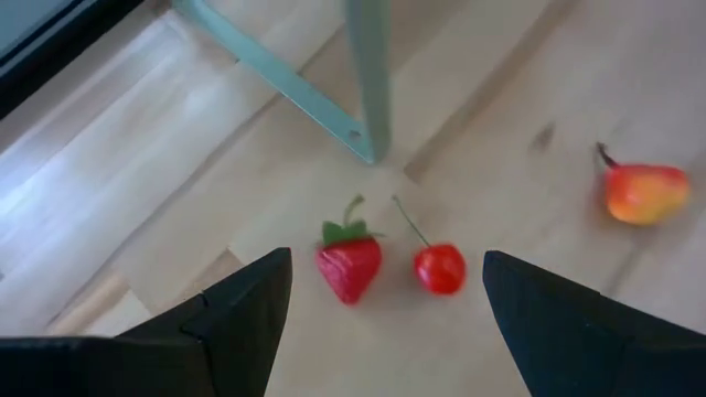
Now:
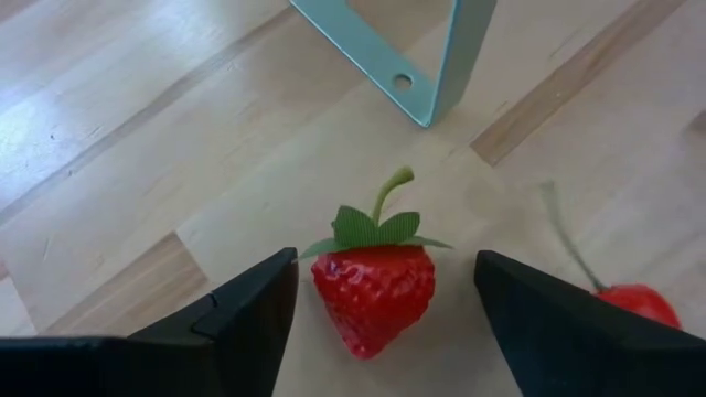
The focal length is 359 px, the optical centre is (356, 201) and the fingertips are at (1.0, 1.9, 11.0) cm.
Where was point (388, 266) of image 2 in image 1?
[353, 250]
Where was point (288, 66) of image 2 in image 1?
[283, 134]
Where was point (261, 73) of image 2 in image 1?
[266, 140]
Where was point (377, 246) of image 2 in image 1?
[346, 240]
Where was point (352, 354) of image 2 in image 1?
[342, 303]
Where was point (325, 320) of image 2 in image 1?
[326, 286]
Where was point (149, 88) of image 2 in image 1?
[195, 158]
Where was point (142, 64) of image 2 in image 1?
[187, 141]
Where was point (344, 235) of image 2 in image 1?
[327, 237]
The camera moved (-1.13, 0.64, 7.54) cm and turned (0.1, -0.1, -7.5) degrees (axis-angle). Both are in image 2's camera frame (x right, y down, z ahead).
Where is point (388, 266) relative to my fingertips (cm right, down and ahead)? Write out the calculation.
Match in image 1: (353, 250)
Lens distortion: small
Without the rotation = (353, 250) rotated by (-0.1, 0.1, 7.5) degrees = (347, 250)
Shift in x = 347 - 388 = -41 px
Pixels from centre = 347 - 356 = -9 px
Depth = (focal length * move right - pixels from centre * move ahead) / shift = (359 * (-1.13) - (-9) * 7.54) / (-41) = (-405.67 - (-67.86)) / (-41) = -337.81 / (-41) = 8.2 cm
Right of the camera = (x - centre x) * depth / focal length = (388 - 356) * 8.2 / 359 = 0.7 cm
Down from the camera = (y - centre y) * depth / focal length = (266 - 201) * 8.2 / 359 = 1.5 cm
Offset = (right, down, depth) - fingertips = (0.7, 1.5, 8.2) - (1.0, 1.9, 11.0) = (-0.3, -0.4, -2.8) cm
Between the fingers? maybe
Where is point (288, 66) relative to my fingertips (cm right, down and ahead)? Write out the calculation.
Match in image 1: (283, 134)
Lens distortion: small
Without the rotation = (283, 134) rotated by (-0.1, 0.1, 7.5) degrees = (293, 126)
Shift in y = 126 - 66 = 60 px
Pixels from centre = 126 - 201 = -75 px
Depth = (focal length * move down - pixels from centre * move ahead) / shift = (359 * 0.64 - (-75) * 7.54) / 60 = (229.76 - (-565.5)) / 60 = 795.26 / 60 = 13.3 cm
Right of the camera = (x - centre x) * depth / focal length = (288 - 356) * 13.3 / 359 = -2.5 cm
Down from the camera = (y - centre y) * depth / focal length = (66 - 201) * 13.3 / 359 = -5.0 cm
Offset = (right, down, depth) - fingertips = (-2.5, -5.0, 13.3) - (1.0, 1.9, 11.0) = (-3.5, -6.9, 2.3) cm
Between the fingers? no
